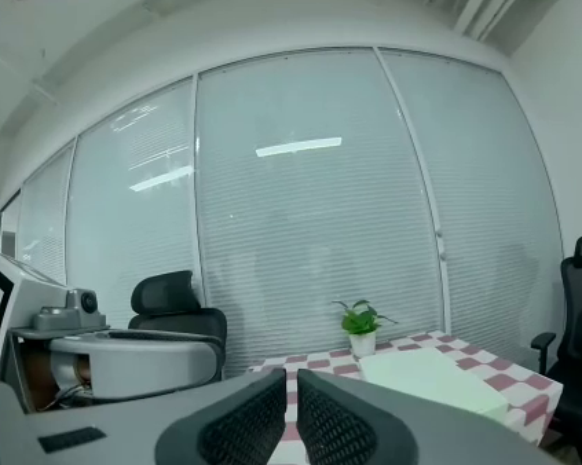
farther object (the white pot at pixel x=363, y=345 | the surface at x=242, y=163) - The surface at x=242, y=163.
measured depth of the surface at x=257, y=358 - 824 millimetres.
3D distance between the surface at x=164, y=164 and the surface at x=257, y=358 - 1113 millimetres.
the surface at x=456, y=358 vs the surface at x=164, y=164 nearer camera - The surface at x=456, y=358.
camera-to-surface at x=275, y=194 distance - 952 millimetres.
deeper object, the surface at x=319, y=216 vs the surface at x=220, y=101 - The surface at x=220, y=101.
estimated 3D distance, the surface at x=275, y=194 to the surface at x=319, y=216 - 223 millimetres.
